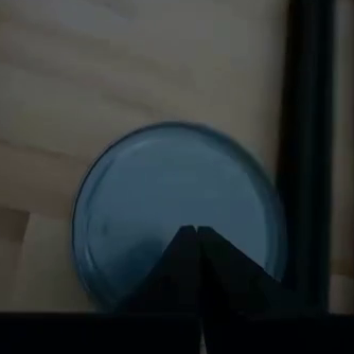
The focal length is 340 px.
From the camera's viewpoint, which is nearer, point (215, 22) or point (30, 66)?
point (30, 66)

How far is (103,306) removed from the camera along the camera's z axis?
0.459ft

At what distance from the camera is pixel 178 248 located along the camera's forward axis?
85mm

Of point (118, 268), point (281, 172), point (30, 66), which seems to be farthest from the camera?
point (281, 172)

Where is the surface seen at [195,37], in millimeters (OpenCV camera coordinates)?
(10, -77, 191)

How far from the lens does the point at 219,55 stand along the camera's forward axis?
0.633ft

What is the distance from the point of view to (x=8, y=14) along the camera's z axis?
160mm

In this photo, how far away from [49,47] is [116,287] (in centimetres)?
11.6

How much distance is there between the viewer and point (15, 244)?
137 millimetres

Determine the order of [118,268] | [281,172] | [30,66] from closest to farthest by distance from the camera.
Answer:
[118,268]
[30,66]
[281,172]

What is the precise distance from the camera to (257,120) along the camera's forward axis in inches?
7.50

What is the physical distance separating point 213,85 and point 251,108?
2.5 centimetres

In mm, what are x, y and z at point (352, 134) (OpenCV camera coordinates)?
(102, -25, 203)

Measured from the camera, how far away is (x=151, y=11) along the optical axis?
0.19m

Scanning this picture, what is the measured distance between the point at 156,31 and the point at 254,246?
123mm

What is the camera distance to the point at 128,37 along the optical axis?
0.18m

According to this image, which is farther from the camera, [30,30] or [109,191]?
[30,30]

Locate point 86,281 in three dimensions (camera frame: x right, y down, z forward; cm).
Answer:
(-3.5, 4.0, 13.1)

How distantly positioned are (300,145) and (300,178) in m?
0.02

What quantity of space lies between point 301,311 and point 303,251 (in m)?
0.11

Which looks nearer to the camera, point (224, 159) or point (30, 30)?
point (224, 159)

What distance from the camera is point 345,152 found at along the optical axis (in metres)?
0.20

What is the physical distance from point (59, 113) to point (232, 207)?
8.9 centimetres
